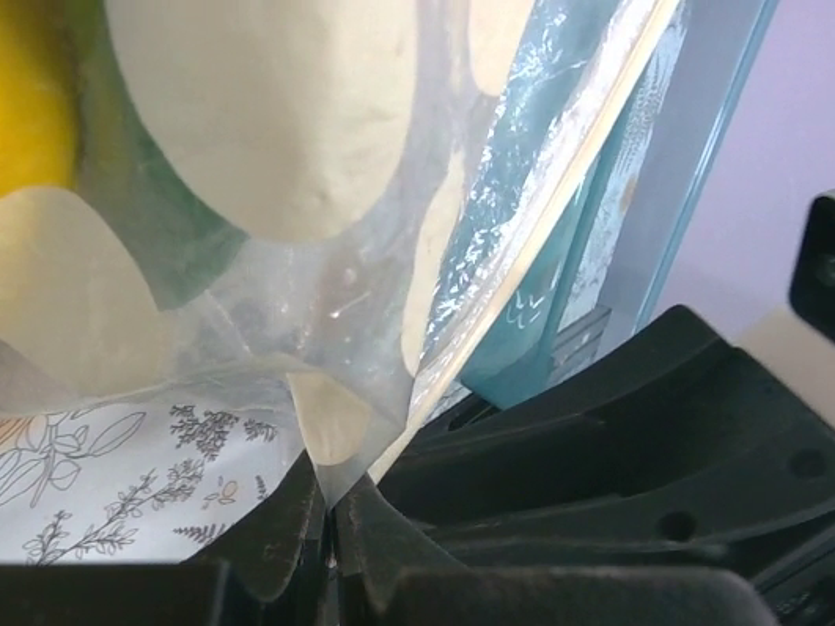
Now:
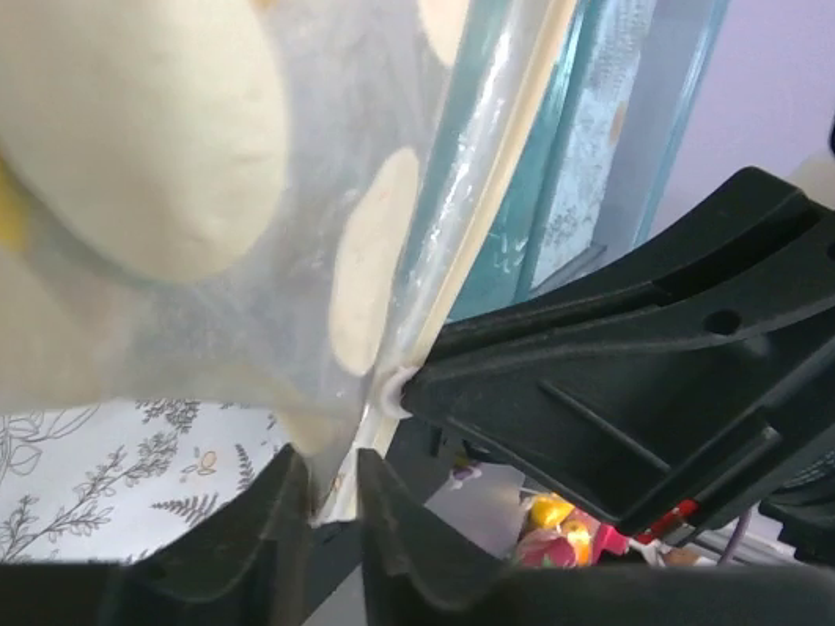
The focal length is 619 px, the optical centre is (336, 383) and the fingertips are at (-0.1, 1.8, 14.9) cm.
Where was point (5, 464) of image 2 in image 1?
[46, 478]
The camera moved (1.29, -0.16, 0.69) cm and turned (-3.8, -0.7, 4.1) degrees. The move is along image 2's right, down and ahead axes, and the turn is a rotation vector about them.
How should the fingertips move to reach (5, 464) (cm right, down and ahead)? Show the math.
Match in image 1: (46, 478)
Lens distortion: small
Without the rotation = (46, 478) rotated by (3.8, 0.7, -4.1) degrees = (64, 456)
Disparity in x = 64 − 5 = 59 px
Pixels from centre = 64 − 336 = -272 px
Depth = (focal length × move right − pixels from centre × move ahead) / disparity = (619 × 1.29 − (-272) × 0.69) / 59 = (798.51 − (-187.68)) / 59 = 986.19 / 59 = 16.7 cm
Right of the camera = (x − centre x) × depth / focal length = (5 − 336) × 16.7 / 619 = -8.9 cm
Down from the camera = (y − centre y) × depth / focal length = (464 − 383) × 16.7 / 619 = 2.2 cm
Offset = (right, down, depth) − fingertips = (-8.9, 2.2, 16.7) − (-0.1, 1.8, 14.9) = (-8.8, 0.4, 1.8) cm
Would closing now pinch that exact spot? no
